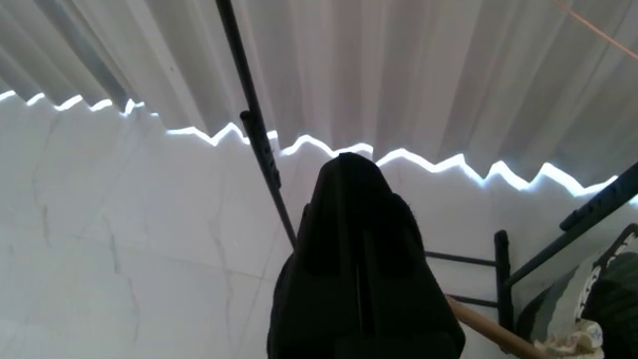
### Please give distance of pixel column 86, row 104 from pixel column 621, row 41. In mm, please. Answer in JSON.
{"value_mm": 2127}

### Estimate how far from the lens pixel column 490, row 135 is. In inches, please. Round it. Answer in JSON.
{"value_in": 49}

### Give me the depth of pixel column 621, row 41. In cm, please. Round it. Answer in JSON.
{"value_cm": 88}

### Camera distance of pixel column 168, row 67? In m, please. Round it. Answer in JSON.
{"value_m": 1.26}

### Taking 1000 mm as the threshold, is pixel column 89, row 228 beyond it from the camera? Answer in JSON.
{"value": true}

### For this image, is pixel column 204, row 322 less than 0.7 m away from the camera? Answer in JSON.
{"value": false}

